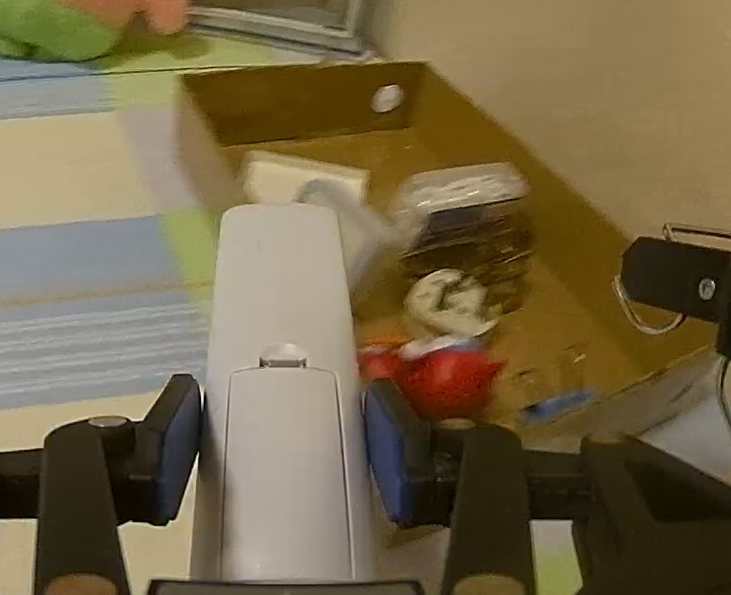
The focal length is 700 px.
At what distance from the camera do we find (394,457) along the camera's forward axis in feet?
0.374

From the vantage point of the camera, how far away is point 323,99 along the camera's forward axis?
1.734ft

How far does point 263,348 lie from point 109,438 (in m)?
0.062

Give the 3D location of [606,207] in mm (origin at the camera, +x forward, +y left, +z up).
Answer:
(492, -179, 63)

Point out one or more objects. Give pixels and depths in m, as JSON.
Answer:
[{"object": "open cardboard box", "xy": [296, 97], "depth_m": 0.515}, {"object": "long white remote control", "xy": [279, 341], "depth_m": 0.163}]

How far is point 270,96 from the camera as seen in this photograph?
0.503m

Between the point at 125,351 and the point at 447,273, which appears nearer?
the point at 125,351

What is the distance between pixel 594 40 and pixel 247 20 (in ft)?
1.171

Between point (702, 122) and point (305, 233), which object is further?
point (702, 122)

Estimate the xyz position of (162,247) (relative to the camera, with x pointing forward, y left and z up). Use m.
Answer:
(0.419, 0.126, 0.030)

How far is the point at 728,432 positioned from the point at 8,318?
43.5 cm

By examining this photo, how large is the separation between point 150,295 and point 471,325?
0.183 meters

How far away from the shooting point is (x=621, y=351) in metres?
0.428

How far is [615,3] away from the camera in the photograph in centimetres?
44.1

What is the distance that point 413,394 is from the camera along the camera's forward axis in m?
0.333

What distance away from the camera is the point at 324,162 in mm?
524

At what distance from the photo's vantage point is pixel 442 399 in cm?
32.9

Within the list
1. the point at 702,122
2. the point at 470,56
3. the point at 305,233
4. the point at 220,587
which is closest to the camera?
the point at 220,587
